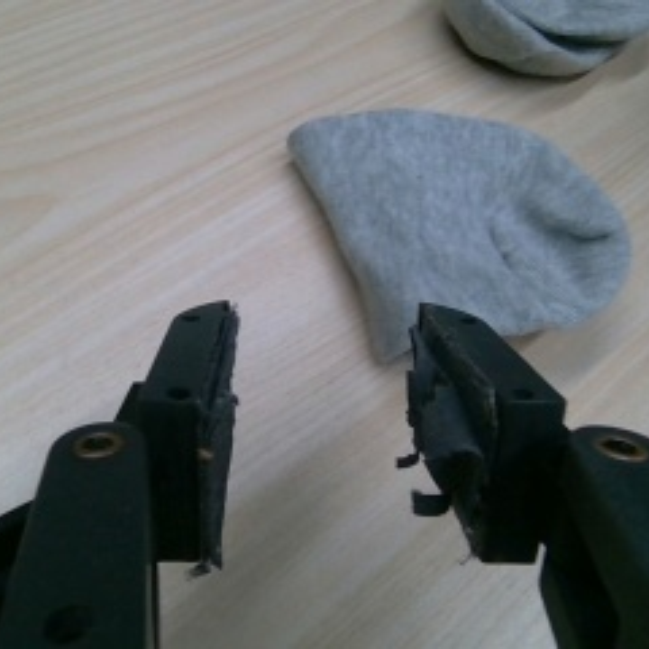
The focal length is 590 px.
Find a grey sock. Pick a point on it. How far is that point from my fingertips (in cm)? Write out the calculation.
Where the fingertips would meet: at (326, 363), depth ~ 11.4 cm
Grey sock: at (479, 231), depth ~ 15.6 cm
Forward = object depth - fingertip depth = 15.6 - 11.4 = 4.2 cm
Right of the fingertips ~ 4.5 cm
Down from the fingertips ~ -3.2 cm
Total distance = sqrt(forward**2 + right**2 + down**2) = sqrt(4.2**2 + 4.5**2 + (-3.2)**2) = 6.9 cm
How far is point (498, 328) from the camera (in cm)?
13.9
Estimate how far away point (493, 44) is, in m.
0.212
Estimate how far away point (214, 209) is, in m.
0.173
